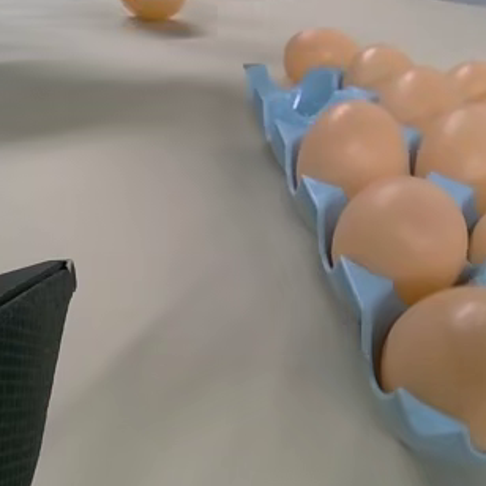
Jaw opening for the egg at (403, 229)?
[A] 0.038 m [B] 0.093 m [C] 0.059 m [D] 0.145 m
[A]
